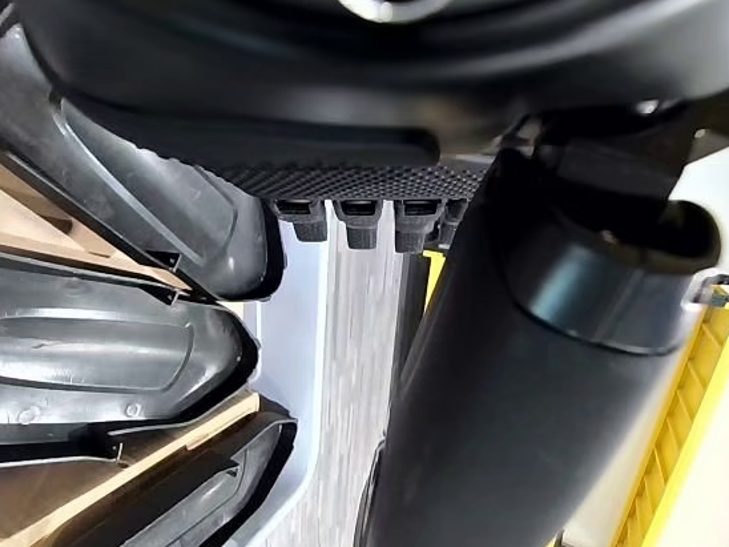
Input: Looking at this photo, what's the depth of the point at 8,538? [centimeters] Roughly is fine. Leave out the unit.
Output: 27
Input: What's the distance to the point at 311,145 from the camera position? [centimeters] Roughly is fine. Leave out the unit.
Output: 6
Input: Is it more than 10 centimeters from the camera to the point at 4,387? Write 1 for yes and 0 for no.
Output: 1
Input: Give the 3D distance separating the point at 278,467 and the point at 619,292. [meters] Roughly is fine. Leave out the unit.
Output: 0.52
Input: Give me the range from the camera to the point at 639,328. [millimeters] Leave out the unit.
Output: 57
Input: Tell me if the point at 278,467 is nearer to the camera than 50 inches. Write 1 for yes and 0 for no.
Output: 1
